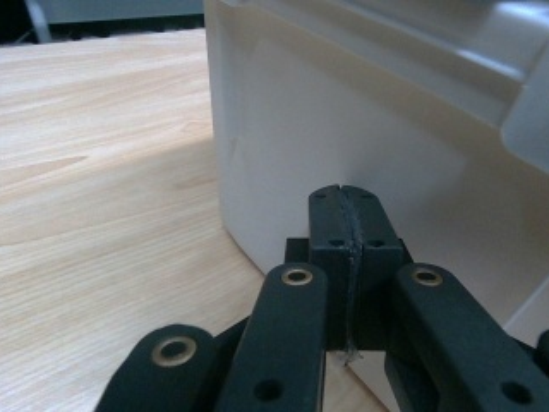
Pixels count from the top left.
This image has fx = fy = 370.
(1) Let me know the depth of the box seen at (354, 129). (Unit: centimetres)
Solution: Looks like 9.1 cm.
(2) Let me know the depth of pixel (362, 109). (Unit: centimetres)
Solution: Looks like 8.7 cm.
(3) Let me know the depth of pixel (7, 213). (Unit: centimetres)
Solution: Looks like 20.2 cm.
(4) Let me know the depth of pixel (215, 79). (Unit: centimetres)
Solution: Looks like 14.5 cm.
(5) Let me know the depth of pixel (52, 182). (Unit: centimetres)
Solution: Looks like 22.2 cm.
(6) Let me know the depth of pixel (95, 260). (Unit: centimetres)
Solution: Looks like 18.2 cm.
